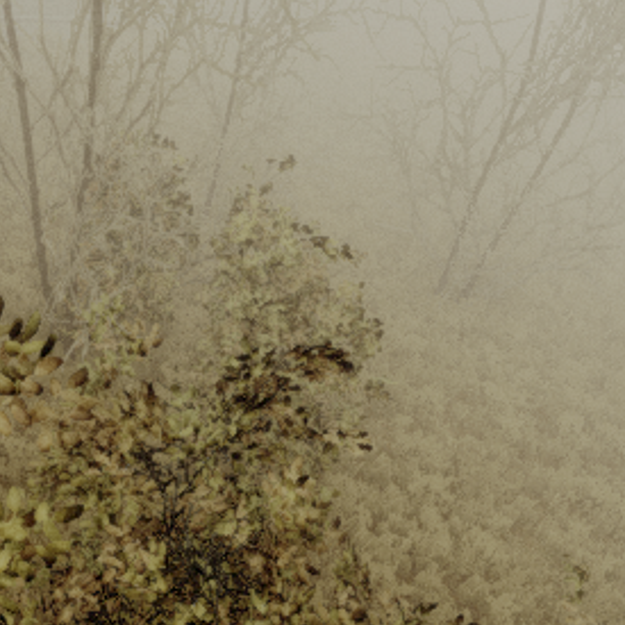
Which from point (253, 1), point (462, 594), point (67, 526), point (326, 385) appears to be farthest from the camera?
point (253, 1)

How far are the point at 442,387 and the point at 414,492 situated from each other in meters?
2.42

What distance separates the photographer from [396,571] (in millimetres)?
9200

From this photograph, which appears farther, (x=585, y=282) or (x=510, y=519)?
(x=585, y=282)

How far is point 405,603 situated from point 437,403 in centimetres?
684

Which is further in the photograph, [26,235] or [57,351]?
[26,235]

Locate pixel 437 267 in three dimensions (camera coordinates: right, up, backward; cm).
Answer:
(253, 101, -1546)

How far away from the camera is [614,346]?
14.8 metres

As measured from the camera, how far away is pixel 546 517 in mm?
10378

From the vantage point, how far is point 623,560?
33.6ft

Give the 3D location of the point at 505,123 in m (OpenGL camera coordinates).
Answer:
(3.24, 3.26, -12.57)

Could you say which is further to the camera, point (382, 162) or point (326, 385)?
point (382, 162)

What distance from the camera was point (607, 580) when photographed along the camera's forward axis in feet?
33.3

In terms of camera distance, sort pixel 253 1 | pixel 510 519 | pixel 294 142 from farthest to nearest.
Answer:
pixel 253 1 > pixel 294 142 > pixel 510 519

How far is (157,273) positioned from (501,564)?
19.0 feet

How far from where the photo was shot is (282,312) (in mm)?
7347

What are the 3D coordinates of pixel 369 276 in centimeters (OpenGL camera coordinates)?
(109, 79, -1488)

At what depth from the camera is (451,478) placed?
9.86 m

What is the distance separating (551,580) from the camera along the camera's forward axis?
986cm

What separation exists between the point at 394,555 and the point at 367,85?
19167mm

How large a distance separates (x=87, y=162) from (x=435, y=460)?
620 centimetres

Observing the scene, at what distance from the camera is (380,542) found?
909 cm

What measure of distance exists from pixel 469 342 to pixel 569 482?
3597mm
